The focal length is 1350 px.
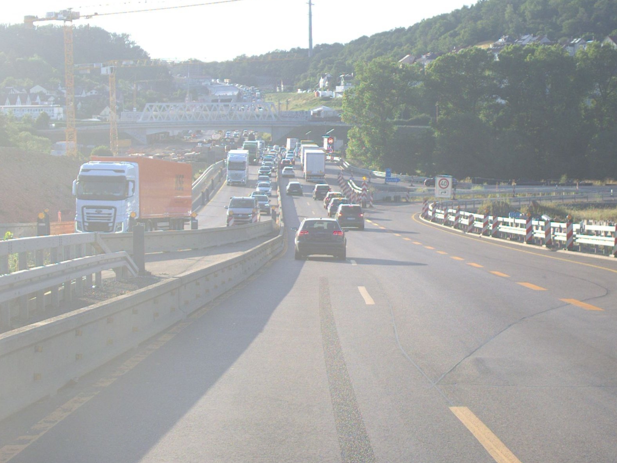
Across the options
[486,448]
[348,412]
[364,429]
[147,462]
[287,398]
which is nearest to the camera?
[147,462]

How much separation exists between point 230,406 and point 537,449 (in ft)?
9.36

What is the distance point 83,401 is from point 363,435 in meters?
2.82

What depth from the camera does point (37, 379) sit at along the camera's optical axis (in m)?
10.6

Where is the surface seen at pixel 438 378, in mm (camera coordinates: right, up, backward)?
(1279, -1432, -13244)

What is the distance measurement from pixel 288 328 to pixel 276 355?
327 centimetres

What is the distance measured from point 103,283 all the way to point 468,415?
16478mm

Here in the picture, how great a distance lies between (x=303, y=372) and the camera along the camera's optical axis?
13.6 metres

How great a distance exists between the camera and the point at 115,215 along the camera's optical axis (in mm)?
65037

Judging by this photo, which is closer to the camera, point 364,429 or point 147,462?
point 147,462

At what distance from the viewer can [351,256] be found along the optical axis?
44165 mm

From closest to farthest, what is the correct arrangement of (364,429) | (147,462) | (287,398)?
(147,462), (364,429), (287,398)

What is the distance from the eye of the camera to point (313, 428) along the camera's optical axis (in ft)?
33.0

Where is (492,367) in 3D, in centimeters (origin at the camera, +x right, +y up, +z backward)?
(192, -141, -1402)

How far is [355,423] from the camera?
34.3 ft

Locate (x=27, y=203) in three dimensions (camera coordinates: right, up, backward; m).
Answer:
(-16.07, 1.62, -76.87)

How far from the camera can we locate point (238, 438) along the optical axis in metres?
9.57

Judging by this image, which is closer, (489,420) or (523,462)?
(523,462)

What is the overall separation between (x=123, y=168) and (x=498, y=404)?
55212 mm

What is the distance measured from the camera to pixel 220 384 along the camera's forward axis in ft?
41.4

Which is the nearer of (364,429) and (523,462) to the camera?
(523,462)

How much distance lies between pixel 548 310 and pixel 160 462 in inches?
598

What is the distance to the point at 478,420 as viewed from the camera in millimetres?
10546
